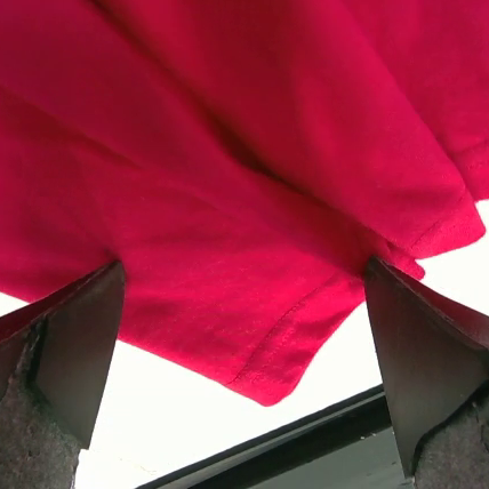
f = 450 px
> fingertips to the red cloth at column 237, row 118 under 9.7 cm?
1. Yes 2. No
1
